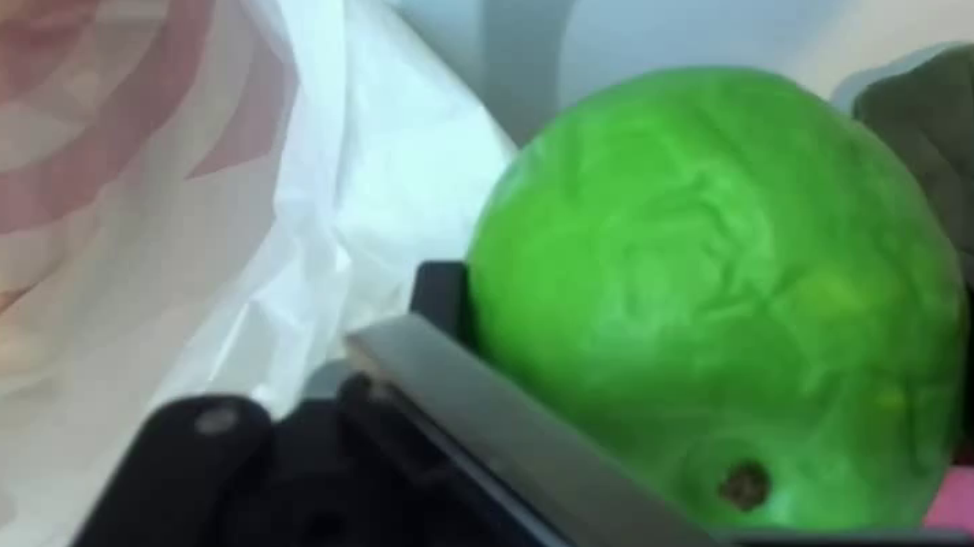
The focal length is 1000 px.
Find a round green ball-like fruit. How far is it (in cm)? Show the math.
Location: (714, 279)
Endpoints: (535, 140), (951, 452)
Size in pixels = √((951 − 535)² + (452 − 140)²) = 520 px
Actual size ≈ 6.9 cm
Distance from the camera = focal length × actual size / size in pixels = 1000 × 6.9 / 520 = 13.3 cm
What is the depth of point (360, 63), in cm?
21.6
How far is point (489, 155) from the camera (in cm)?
21.1
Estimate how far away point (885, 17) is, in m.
0.255
